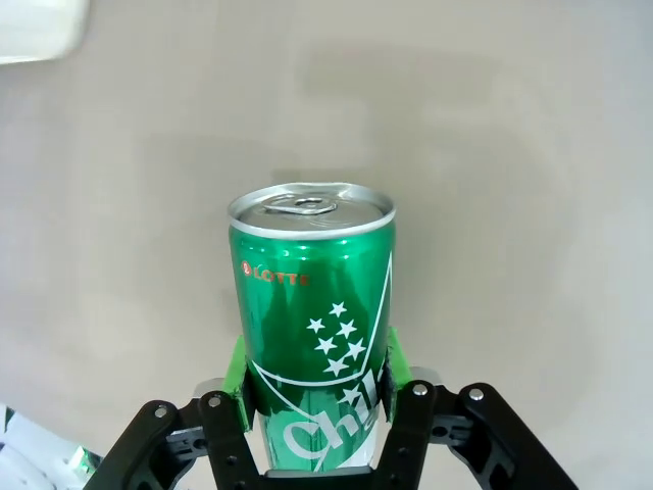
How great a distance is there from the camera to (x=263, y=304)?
9.8 centimetres

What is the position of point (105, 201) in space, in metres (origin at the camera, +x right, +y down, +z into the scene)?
(-0.109, -0.025, 0.157)

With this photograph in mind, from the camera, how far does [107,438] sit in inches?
9.60

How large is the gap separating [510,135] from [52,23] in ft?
0.704

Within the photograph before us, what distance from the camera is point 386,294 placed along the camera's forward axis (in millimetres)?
106

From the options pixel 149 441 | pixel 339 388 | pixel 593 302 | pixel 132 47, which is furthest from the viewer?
pixel 593 302

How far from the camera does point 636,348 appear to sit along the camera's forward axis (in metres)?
0.171

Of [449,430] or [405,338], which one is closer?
[449,430]

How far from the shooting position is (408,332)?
0.174m

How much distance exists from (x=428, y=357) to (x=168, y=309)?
13.8cm

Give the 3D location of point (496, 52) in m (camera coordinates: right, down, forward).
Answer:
(0.068, -0.079, 0.120)

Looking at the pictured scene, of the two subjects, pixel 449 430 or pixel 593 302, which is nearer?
pixel 449 430

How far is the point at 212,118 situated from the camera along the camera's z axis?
0.458 ft

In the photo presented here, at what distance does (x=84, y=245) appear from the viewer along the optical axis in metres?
0.169

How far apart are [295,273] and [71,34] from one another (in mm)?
163

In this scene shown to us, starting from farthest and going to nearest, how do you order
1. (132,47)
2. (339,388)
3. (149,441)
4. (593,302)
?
1. (593,302)
2. (132,47)
3. (339,388)
4. (149,441)

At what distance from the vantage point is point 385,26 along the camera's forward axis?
0.395 ft

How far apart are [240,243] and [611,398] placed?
0.880 ft

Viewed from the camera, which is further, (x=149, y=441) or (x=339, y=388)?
(x=339, y=388)

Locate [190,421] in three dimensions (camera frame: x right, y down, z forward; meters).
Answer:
(-0.040, 0.050, 0.095)

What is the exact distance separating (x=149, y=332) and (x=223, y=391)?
0.106m

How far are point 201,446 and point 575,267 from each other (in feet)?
0.588

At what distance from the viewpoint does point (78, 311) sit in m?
0.188
